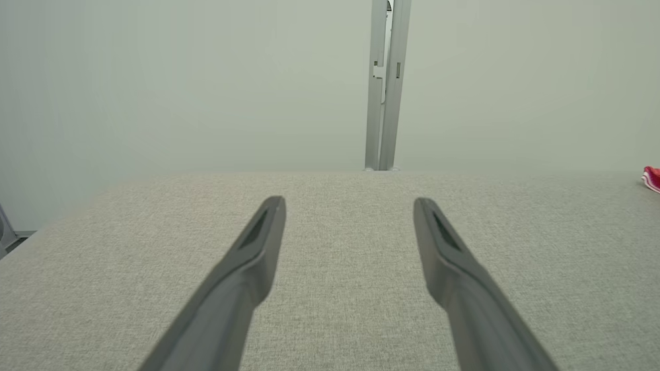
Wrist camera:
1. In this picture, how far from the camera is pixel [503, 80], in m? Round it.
0.76 m, roughly.
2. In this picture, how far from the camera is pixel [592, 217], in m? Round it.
0.38 m, roughly.
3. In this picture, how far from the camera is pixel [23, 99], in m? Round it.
0.75 m, roughly.
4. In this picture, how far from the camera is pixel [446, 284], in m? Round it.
0.08 m, roughly.
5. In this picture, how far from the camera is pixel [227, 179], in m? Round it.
0.50 m, roughly.
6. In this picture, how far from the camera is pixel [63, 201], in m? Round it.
0.87 m, roughly.
